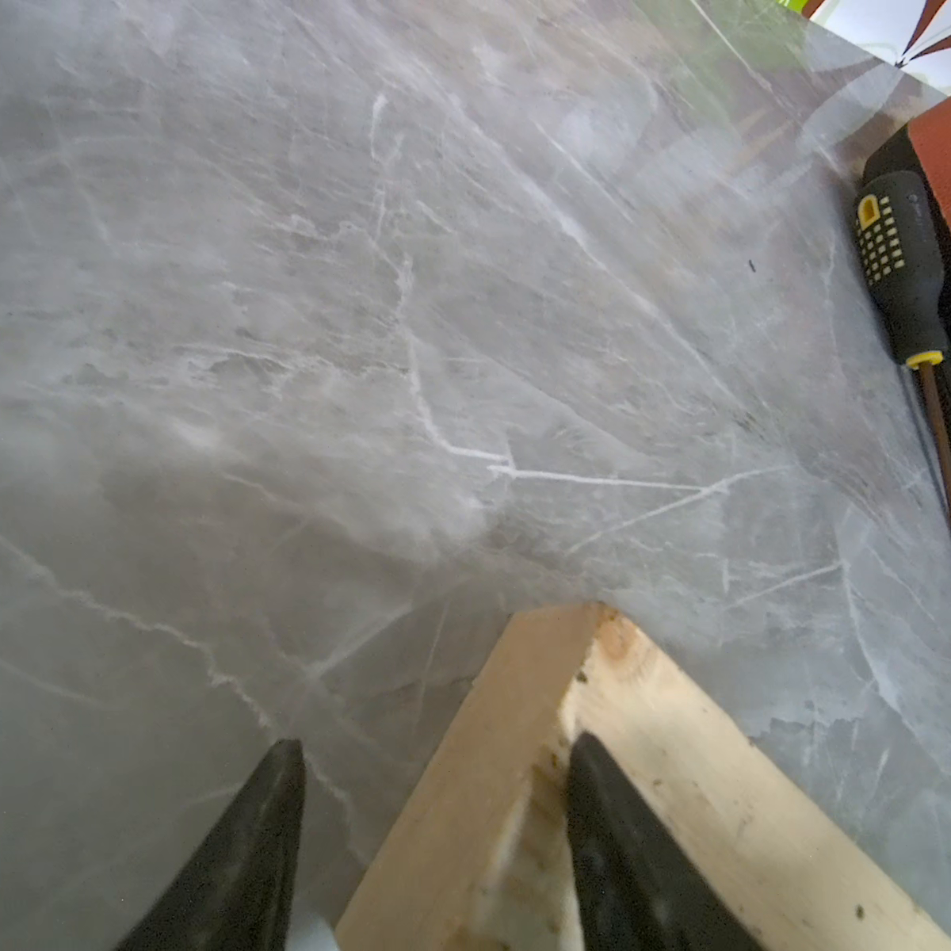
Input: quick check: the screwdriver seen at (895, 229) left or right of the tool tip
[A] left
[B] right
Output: B
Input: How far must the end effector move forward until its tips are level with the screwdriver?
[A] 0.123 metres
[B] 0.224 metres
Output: B
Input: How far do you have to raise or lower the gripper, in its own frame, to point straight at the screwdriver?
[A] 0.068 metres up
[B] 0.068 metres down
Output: A
